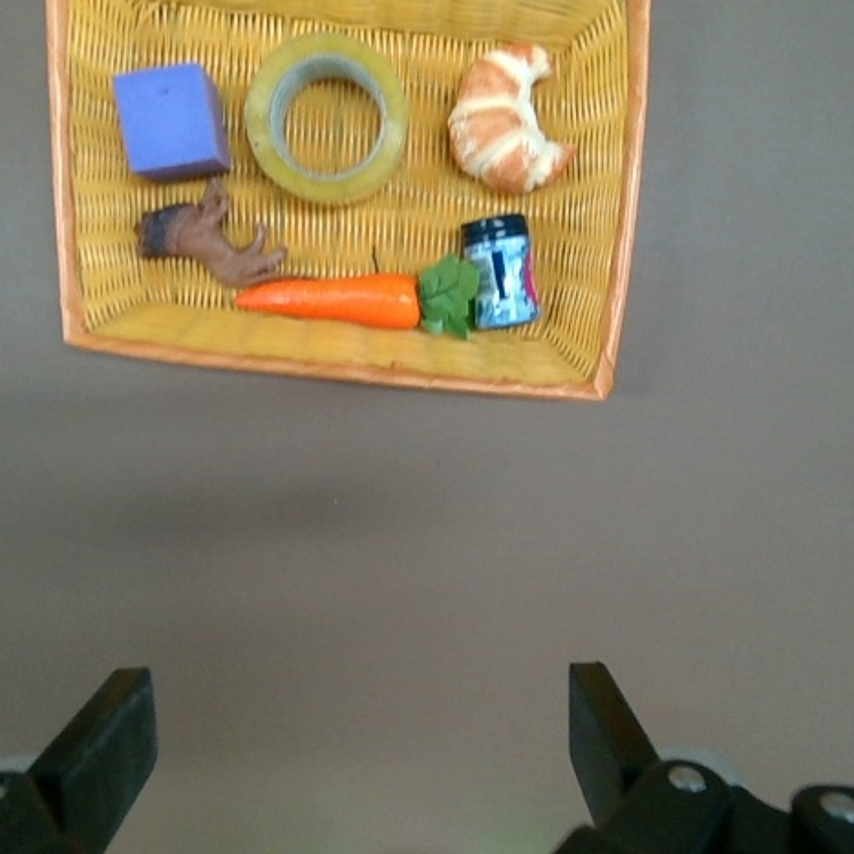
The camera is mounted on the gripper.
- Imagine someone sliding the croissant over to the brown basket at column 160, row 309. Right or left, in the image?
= left
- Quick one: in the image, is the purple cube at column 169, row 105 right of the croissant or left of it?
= left
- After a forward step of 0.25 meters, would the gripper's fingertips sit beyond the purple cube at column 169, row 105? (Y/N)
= N
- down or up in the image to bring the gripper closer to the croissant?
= up
